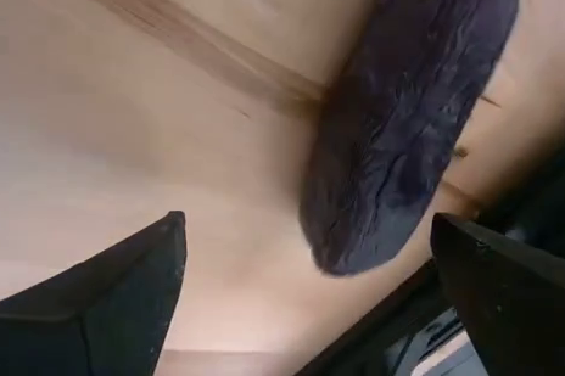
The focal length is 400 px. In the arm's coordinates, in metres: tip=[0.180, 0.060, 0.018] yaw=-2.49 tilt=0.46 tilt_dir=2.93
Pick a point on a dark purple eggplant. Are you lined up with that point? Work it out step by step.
Dark purple eggplant: pixel (415, 108)
Going straight down, the gripper lands at: (280, 156)
Error right in the image ~ 0.030 m
Error up in the image ~ 0.028 m
Image right, in the arm's axes = (cos(yaw), sin(yaw)) = (cos(-2.49), sin(-2.49)) = (-0.795, -0.606)
Image up, in the arm's axes = (-sin(yaw), cos(yaw)) = (0.606, -0.795)
Move = error right * image right + error up * image up = 0.030 * (-0.795, -0.606) + 0.028 * (0.606, -0.795) = (-0.007, -0.040) m
Goal = tip + move = (0.180, 0.060) + (-0.007, -0.040) = (0.173, 0.020) m
Length of the move = sqrt((-0.007)**2 + (-0.040)**2) = 0.041 m
Lined up (within 0.02 m)? 0.041 >= 0.02, so no
